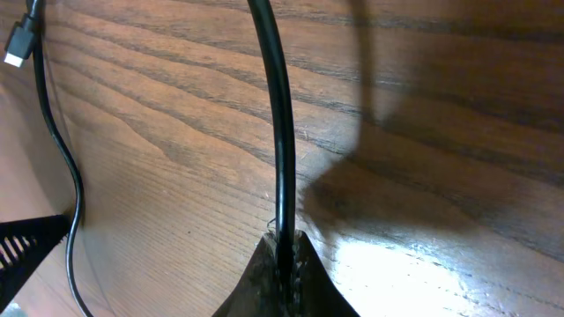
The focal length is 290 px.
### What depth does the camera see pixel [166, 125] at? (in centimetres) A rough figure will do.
about 13 centimetres

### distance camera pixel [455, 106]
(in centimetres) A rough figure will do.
about 7 centimetres

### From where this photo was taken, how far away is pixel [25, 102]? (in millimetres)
about 214 millimetres

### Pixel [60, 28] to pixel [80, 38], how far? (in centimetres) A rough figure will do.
about 2 centimetres

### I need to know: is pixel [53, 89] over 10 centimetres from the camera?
yes

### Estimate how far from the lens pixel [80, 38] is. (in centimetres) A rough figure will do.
about 15 centimetres

